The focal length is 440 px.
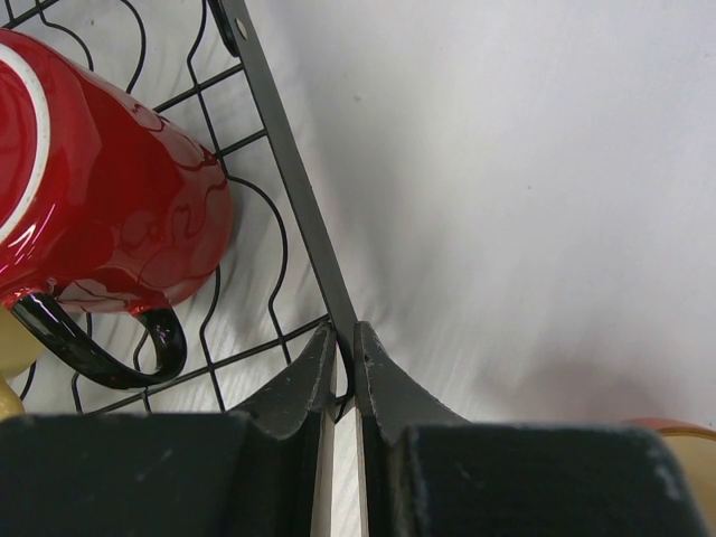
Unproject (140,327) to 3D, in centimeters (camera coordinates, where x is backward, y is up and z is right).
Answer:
(-23.0, -2.9, -11.5)

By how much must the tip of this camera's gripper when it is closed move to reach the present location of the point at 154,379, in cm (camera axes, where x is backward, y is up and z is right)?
(-1.1, -1.9, -7.1)

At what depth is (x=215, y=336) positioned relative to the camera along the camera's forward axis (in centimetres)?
22.1

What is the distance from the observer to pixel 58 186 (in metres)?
0.117

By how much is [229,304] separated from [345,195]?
0.262 ft

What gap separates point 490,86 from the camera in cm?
20.4

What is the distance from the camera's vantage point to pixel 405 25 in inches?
8.51

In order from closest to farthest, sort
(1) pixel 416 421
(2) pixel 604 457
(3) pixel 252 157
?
(2) pixel 604 457 → (1) pixel 416 421 → (3) pixel 252 157

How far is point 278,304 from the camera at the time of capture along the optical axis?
216 mm

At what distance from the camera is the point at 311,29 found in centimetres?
22.7

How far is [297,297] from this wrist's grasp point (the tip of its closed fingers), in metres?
0.070

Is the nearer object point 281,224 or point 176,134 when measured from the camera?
point 176,134

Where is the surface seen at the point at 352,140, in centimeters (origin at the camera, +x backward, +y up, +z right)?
(-21.6, 6.5, -0.2)

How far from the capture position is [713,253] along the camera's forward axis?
7.01 inches

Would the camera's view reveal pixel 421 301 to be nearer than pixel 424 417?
No

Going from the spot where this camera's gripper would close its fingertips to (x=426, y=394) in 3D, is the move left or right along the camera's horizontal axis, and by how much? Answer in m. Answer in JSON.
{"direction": "right", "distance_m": 0.018}

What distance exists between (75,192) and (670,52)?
23.8cm

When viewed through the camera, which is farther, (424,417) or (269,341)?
(269,341)

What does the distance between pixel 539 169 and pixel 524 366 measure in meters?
0.088

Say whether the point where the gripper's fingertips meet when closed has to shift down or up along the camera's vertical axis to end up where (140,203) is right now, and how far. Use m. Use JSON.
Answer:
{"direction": "up", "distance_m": 0.043}

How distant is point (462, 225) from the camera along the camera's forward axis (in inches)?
7.91

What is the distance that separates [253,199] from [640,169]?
0.179 metres

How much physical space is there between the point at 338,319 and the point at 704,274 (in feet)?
0.502

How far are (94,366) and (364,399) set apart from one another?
101mm

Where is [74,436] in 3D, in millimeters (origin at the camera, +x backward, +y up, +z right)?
(-33, -13, -22)

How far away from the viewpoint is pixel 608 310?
18.4 cm

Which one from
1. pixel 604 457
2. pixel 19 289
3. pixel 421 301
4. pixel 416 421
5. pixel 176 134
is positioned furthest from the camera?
pixel 421 301
